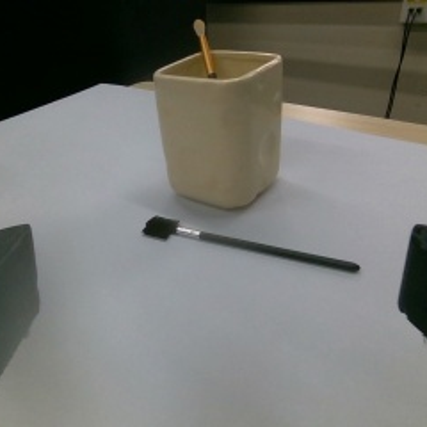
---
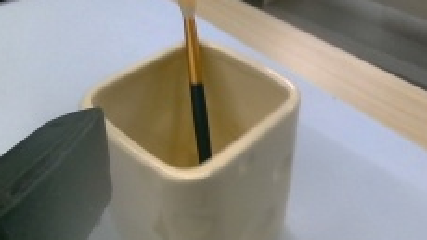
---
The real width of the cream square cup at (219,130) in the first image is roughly 9.8 cm.
